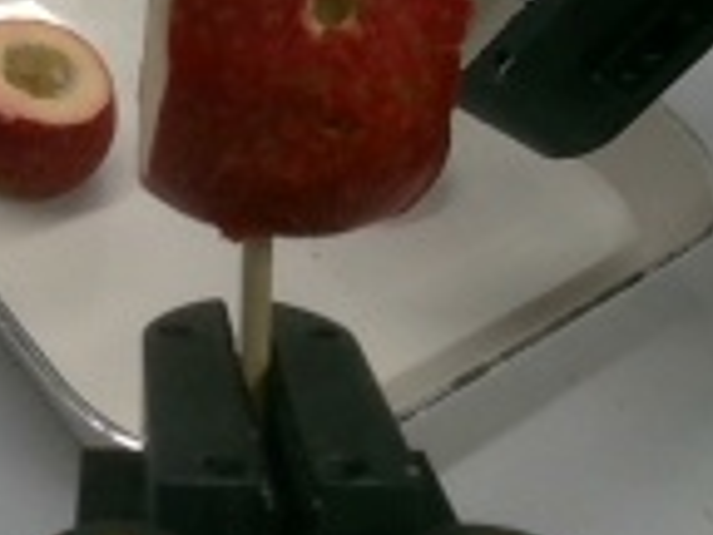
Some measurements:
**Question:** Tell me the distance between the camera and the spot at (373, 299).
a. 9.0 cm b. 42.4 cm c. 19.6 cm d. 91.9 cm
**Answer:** c.

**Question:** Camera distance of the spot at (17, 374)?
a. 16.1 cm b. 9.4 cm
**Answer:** a.

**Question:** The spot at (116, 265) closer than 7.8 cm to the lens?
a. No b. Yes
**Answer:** a.

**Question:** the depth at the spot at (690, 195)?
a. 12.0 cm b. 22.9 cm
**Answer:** b.

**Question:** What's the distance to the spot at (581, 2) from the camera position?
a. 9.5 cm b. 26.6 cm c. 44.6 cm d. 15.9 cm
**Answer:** d.

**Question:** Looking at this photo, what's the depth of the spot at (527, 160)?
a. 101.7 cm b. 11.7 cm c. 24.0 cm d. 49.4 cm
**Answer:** c.

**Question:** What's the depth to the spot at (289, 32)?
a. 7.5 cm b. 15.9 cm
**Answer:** a.

